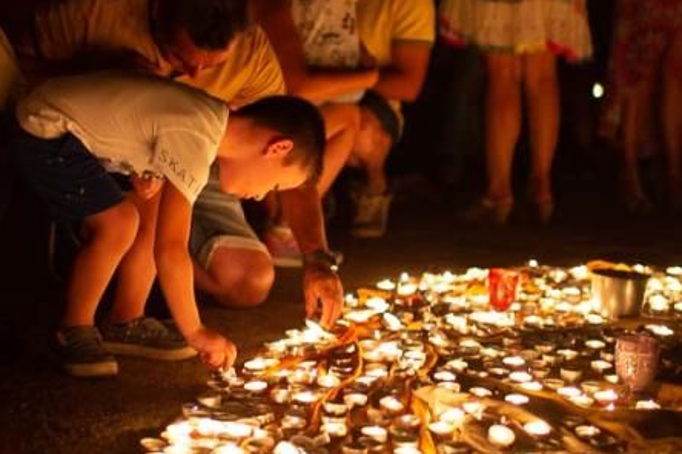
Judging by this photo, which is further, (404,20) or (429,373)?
(404,20)

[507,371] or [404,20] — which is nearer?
[507,371]

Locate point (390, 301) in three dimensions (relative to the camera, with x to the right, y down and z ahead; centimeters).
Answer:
(16, 25, 443)

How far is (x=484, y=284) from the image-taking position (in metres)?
4.61

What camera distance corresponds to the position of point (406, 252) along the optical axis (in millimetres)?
5319

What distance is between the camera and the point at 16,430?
318cm

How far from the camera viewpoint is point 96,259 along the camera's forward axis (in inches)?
145

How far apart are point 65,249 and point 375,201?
1533mm

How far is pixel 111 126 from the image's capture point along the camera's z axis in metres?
3.52

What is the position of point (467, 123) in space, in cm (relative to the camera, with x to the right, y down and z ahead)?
(65, -54, 688)

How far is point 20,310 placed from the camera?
4288 millimetres

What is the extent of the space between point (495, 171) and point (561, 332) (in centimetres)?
196

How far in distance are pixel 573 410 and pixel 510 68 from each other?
9.62ft

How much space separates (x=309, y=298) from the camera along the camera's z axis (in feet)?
12.9

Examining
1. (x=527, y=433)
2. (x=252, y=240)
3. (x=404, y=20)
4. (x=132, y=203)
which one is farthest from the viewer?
(x=404, y=20)

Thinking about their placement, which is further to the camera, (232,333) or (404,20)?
(404,20)

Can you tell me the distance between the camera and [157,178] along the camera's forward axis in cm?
377

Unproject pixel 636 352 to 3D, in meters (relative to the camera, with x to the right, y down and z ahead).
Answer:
(0.76, 0.32, 3.47)

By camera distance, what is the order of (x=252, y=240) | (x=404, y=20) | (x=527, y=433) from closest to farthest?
(x=527, y=433), (x=252, y=240), (x=404, y=20)

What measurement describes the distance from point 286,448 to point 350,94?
8.14 ft

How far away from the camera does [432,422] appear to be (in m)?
3.22

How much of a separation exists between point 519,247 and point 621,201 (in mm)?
1136

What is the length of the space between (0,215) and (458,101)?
3.35 metres
